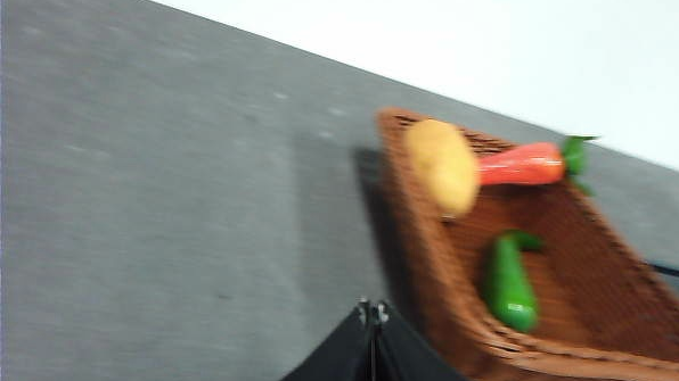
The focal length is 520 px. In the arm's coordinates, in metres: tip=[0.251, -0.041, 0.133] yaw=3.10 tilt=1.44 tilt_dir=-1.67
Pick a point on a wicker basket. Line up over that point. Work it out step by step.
Wicker basket: at (638, 326)
Where the gripper would land: below the image
Error right in the image: about 0.228 m
Error up in the image: about 0.175 m
Image right, in the arm's axes = (cos(yaw), sin(yaw)) = (cos(3.10), sin(3.10)) = (-0.999, 0.042)
Image up, in the arm's axes = (-sin(yaw), cos(yaw)) = (-0.042, -0.999)
Move = error right * image right + error up * image up = 0.228 * (-0.999, 0.042) + 0.175 * (-0.042, -0.999) = (-0.235, -0.165) m
New position = tip + move = (0.251, -0.041) + (-0.235, -0.165) = (0.016, -0.206) m
Distance to move = sqrt((-0.235)^2 + (-0.165)^2) = 0.287 m
Lined up already (within 0.02 m)? 0.287 >= 0.02, so no
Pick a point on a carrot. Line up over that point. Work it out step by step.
Carrot: at (520, 163)
Where the gripper would land: below the image
Error right in the image: about 0.160 m
Error up in the image: about 0.330 m
Image right, in the arm's axes = (cos(yaw), sin(yaw)) = (cos(3.10), sin(3.10)) = (-0.999, 0.042)
Image up, in the arm's axes = (-sin(yaw), cos(yaw)) = (-0.042, -0.999)
Move = error right * image right + error up * image up = 0.160 * (-0.999, 0.042) + 0.330 * (-0.042, -0.999) = (-0.174, -0.323) m
New position = tip + move = (0.251, -0.041) + (-0.174, -0.323) = (0.077, -0.364) m
Distance to move = sqrt((-0.174)^2 + (-0.323)^2) = 0.367 m
Lined up already (within 0.02 m)? 0.367 >= 0.02, so no
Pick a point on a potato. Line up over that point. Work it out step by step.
Potato: at (442, 165)
Where the gripper would land: below the image
Error right in the image: about 0.076 m
Error up in the image: about 0.262 m
Image right, in the arm's axes = (cos(yaw), sin(yaw)) = (cos(3.10), sin(3.10)) = (-0.999, 0.042)
Image up, in the arm's axes = (-sin(yaw), cos(yaw)) = (-0.042, -0.999)
Move = error right * image right + error up * image up = 0.076 * (-0.999, 0.042) + 0.262 * (-0.042, -0.999) = (-0.087, -0.259) m
New position = tip + move = (0.251, -0.041) + (-0.087, -0.259) = (0.164, -0.300) m
Distance to move = sqrt((-0.087)^2 + (-0.259)^2) = 0.273 m
Lined up already (within 0.02 m)? 0.273 >= 0.02, so no
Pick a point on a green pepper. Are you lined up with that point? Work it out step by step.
Green pepper: at (507, 281)
Where the gripper would land: below the image
Error right in the image: about 0.126 m
Error up in the image: about 0.174 m
Image right, in the arm's axes = (cos(yaw), sin(yaw)) = (cos(3.10), sin(3.10)) = (-0.999, 0.042)
Image up, in the arm's axes = (-sin(yaw), cos(yaw)) = (-0.042, -0.999)
Move = error right * image right + error up * image up = 0.126 * (-0.999, 0.042) + 0.174 * (-0.042, -0.999) = (-0.133, -0.169) m
New position = tip + move = (0.251, -0.041) + (-0.133, -0.169) = (0.118, -0.210) m
Distance to move = sqrt((-0.133)^2 + (-0.169)^2) = 0.215 m
Lined up (within 0.02 m)? 0.215 >= 0.02, so no
